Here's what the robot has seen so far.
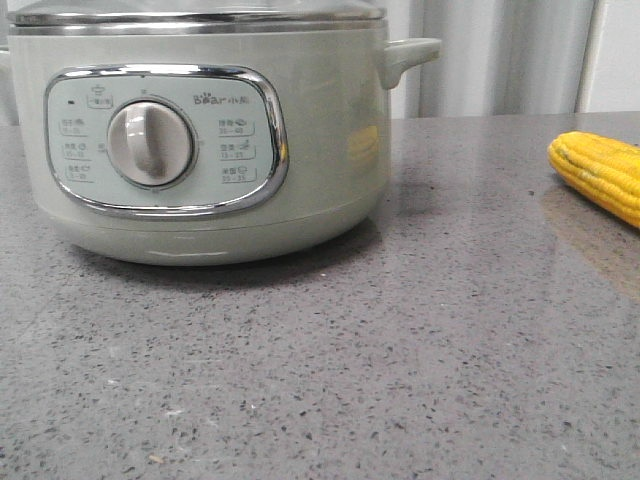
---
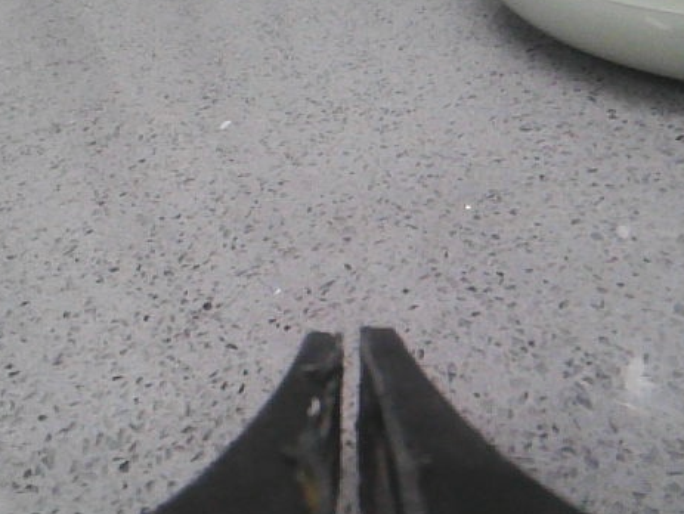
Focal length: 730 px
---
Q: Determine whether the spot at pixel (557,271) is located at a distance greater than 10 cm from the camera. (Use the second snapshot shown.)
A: yes
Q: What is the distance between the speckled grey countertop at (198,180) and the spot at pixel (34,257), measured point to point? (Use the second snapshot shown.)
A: I'd say 5.6 cm.
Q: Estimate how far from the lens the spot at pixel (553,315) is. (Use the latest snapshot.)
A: 18.0 cm, roughly.
